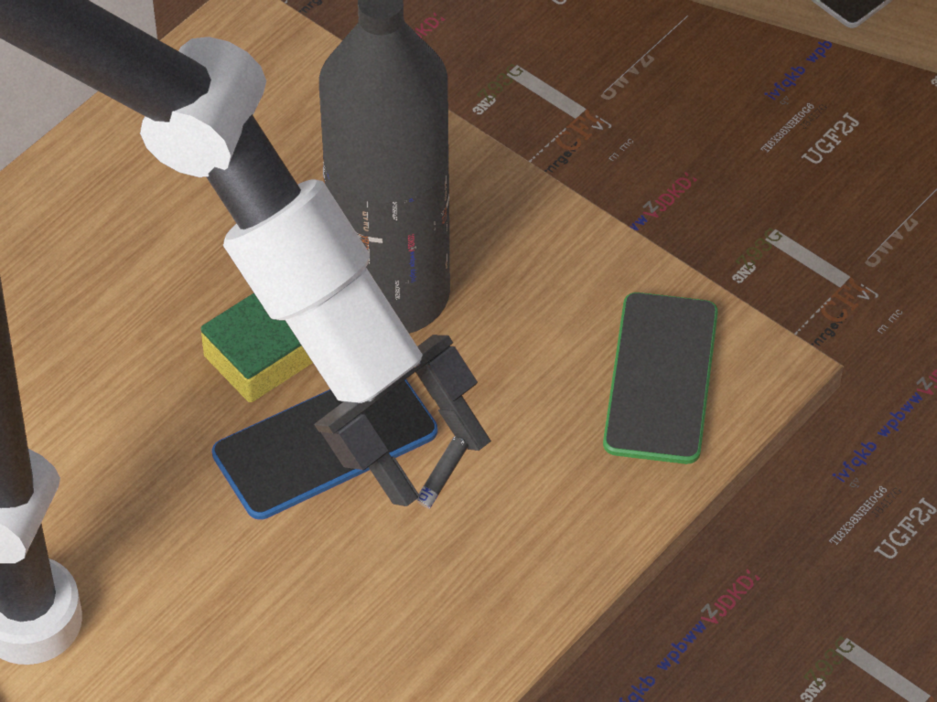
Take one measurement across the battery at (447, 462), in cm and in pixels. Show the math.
Actual size ≈ 4.6 cm
Endpoints: (421, 505), (462, 439)
Size in pixels = √((462 − 421)² + (505 − 439)²) = 78 px
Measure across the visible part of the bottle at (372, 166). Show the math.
Actual size ≈ 8.6 cm
Endpoints: (324, 167), (448, 166)
Size in pixels = √((448 − 324)² + (167 − 166)²) = 124 px
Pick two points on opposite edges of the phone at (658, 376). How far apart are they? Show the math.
Actual size ≈ 6.9 cm
Endpoints: (613, 371), (708, 383)
Size in pixels = √((708 − 613)² + (383 − 371)²) = 96 px
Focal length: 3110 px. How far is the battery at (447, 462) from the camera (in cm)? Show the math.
Distance = focal length × actual size ÷ size in pixels = 3110 × 4.6 ÷ 78 = 183.4 cm
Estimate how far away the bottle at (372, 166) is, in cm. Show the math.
Distance = focal length × actual size ÷ size in pixels = 3110 × 8.6 ÷ 124 = 215.7 cm
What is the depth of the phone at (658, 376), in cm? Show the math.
Distance = focal length × actual size ÷ size in pixels = 3110 × 6.9 ÷ 96 = 223.5 cm
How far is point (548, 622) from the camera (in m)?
2.13
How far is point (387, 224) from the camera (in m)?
2.17
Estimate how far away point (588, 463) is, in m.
2.21
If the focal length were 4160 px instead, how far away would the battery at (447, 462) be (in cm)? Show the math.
Distance = focal length × actual size ÷ size in pixels = 4160 × 4.6 ÷ 78 = 245.3 cm
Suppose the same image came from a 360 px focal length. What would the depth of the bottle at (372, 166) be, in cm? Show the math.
Distance = focal length × actual size ÷ size in pixels = 360 × 8.6 ÷ 124 = 25.0 cm
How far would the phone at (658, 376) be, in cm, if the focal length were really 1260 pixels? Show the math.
Distance = focal length × actual size ÷ size in pixels = 1260 × 6.9 ÷ 96 = 90.6 cm
